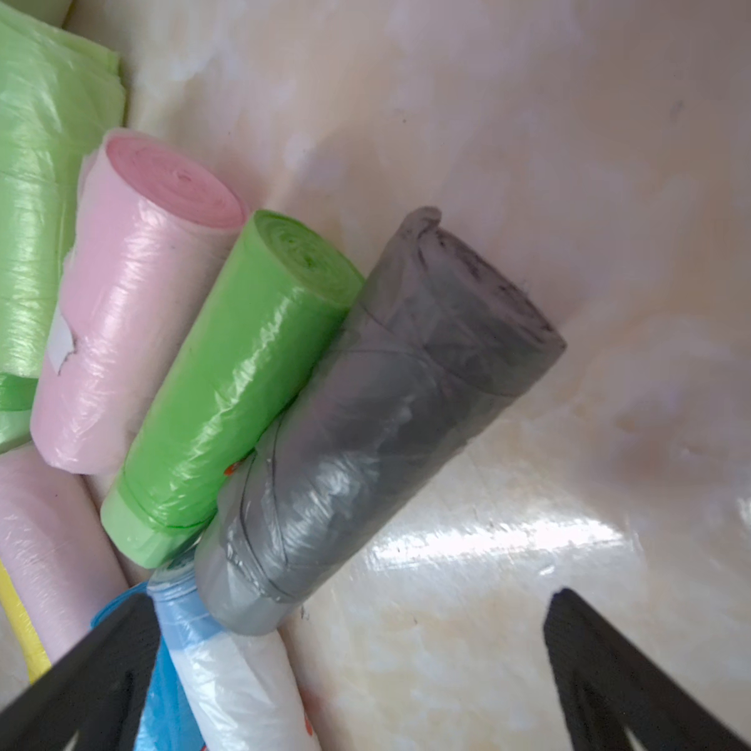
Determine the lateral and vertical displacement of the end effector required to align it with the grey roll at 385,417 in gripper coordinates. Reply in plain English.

The sideways and vertical offset from the gripper's axis to the grey roll at 385,417 is 0.010 metres to the right and 0.031 metres up.

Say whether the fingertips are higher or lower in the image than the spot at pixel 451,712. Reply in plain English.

In the image, the fingertips appear higher than the spot at pixel 451,712.

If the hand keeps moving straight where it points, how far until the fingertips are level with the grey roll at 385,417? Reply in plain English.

Ignoring sideways offset, the grey roll at 385,417 is ahead of the fingertips along the gripper's pointing direction by 0.030 metres.

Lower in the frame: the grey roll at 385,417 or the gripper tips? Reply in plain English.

The gripper tips are lower in the frame.

